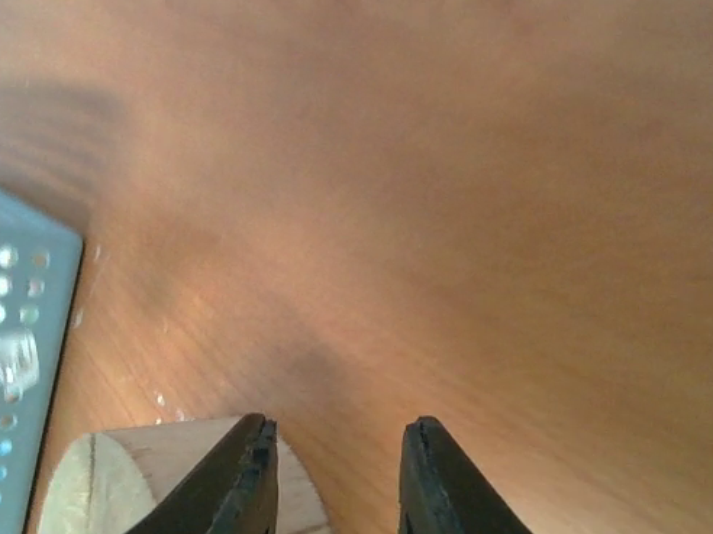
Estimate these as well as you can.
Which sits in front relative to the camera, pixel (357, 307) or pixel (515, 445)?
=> pixel (515, 445)
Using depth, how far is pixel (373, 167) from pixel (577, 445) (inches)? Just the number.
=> 3.6
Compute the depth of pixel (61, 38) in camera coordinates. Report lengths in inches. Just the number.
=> 14.6
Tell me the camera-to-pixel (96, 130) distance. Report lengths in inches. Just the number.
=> 12.4
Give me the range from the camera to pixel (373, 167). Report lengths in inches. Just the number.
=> 6.6
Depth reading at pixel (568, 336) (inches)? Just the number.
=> 4.9
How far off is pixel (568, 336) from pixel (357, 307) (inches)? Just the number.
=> 2.5
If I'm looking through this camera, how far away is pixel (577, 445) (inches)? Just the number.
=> 4.8
